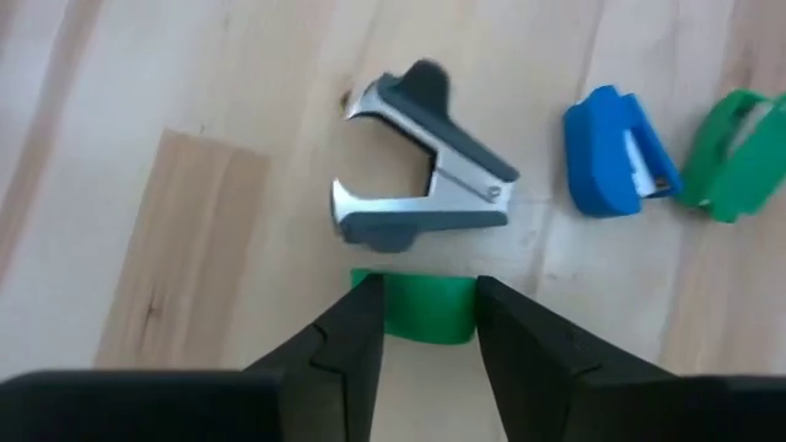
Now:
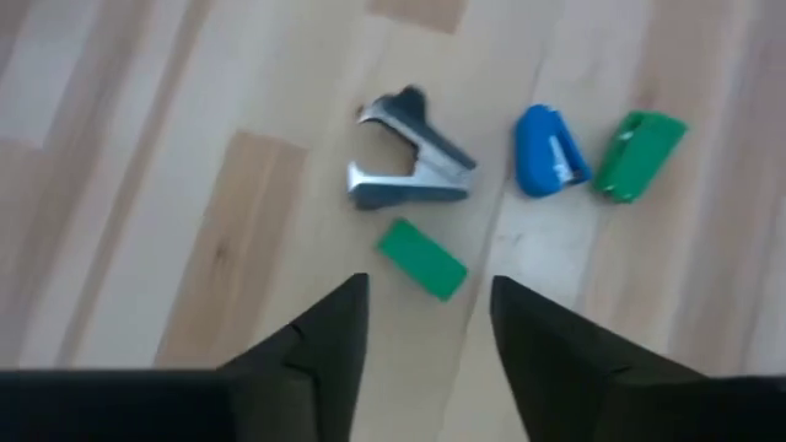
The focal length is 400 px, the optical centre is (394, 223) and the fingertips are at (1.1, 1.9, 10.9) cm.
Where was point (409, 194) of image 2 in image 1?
[423, 223]
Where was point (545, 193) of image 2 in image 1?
[619, 213]
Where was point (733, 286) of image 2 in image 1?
out of view
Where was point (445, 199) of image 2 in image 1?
[473, 227]
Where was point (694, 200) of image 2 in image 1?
out of view
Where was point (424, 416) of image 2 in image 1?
out of view
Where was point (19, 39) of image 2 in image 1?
out of view
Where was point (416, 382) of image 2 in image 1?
out of view
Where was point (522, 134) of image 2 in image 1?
[578, 130]
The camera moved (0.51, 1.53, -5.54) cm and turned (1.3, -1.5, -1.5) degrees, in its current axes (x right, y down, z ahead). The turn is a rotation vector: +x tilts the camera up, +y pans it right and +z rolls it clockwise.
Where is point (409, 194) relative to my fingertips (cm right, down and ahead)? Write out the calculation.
Match in image 1: (423, 223)
Lens distortion: small
Corrected for the turn = (423, 223) rotated by (-1.3, 1.5, 1.5) degrees = (433, 233)
Shift in y = 233 − 194 = 39 px
Pixels from centre = 233 − 223 = 10 px
Depth = (focal length × move down − pixels from centre × move ahead) ÷ shift = (400 × 1.53 − 10 × (-5.54)) ÷ 39 = (612 − (-55.4)) ÷ 39 = 667.4 ÷ 39 = 17.1 cm
Right of the camera = (x − centre x) × depth ÷ focal length = (409 − 394) × 17.1 ÷ 400 = 0.6 cm
Down from the camera = (y − centre y) × depth ÷ focal length = (194 − 223) × 17.1 ÷ 400 = -1.2 cm
Offset = (right, down, depth) − fingertips = (0.6, -1.2, 17.1) − (1.1, 1.9, 10.9) = (-0.5, -3.1, 6.2) cm
Is that point where the fingertips would close? no
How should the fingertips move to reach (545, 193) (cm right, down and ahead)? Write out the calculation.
Match in image 1: (619, 213)
Lens distortion: small
Corrected for the turn = (619, 213) rotated by (-1.3, 1.5, 1.5) degrees = (633, 228)
Shift in x = 633 − 545 = 88 px
Pixels from centre = 633 − 394 = 239 px
Depth = (focal length × move right − pixels from centre × move ahead) ÷ shift = (400 × 0.51 − 239 × (-5.54)) ÷ 88 = (204 − (-1324.06)) ÷ 88 = 1528.06 ÷ 88 = 17.4 cm
Right of the camera = (x − centre x) × depth ÷ focal length = (545 − 394) × 17.4 ÷ 400 = 6.6 cm
Down from the camera = (y − centre y) × depth ÷ focal length = (193 − 223) × 17.4 ÷ 400 = -1.3 cm
Offset = (right, down, depth) − fingertips = (6.6, -1.3, 17.4) − (1.1, 1.9, 10.9) = (5.5, -3.2, 6.5) cm
Is that point where the fingertips would close? no
